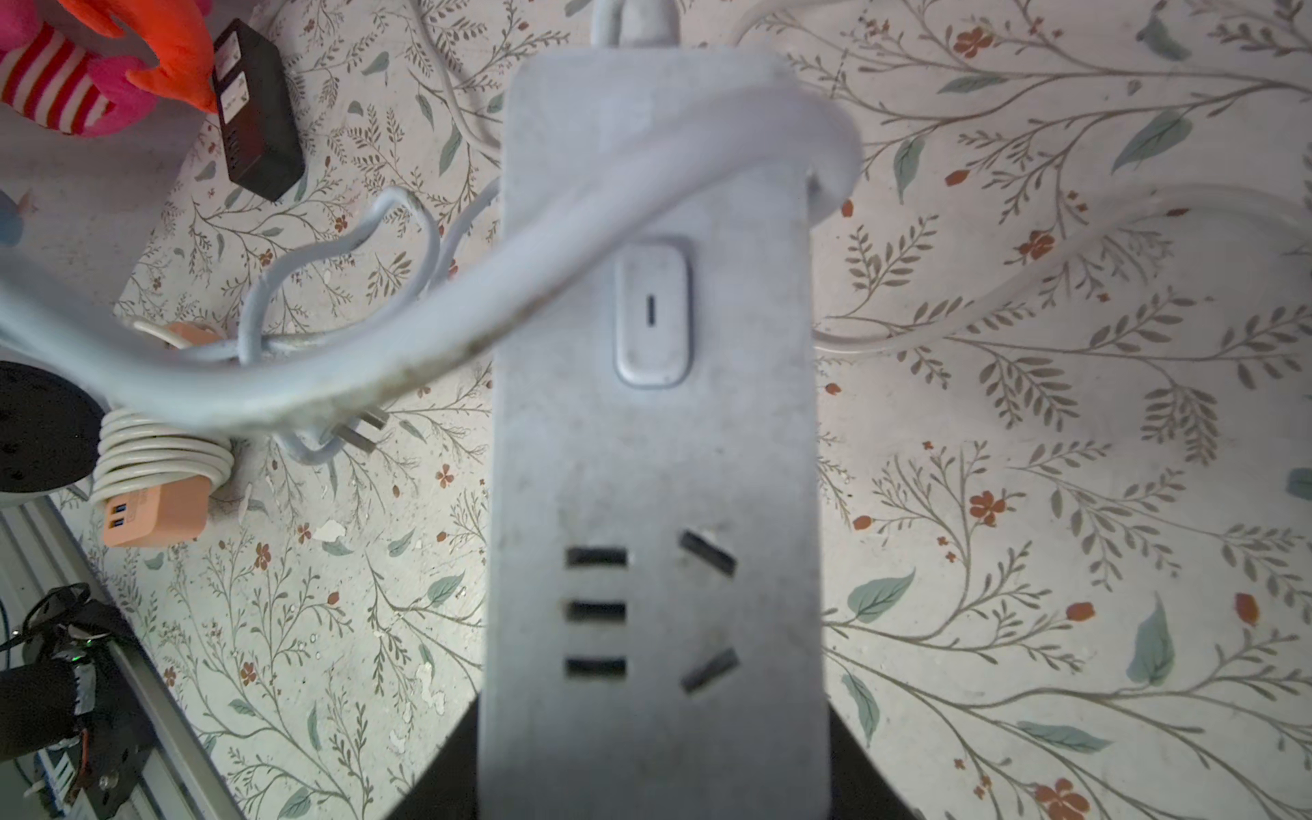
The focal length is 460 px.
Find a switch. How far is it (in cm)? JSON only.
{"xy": [653, 292], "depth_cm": 6.4}
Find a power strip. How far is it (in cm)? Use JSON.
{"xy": [653, 695], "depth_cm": 5.8}
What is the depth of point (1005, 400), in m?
0.21
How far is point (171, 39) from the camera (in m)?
0.38
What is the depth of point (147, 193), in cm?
48.4
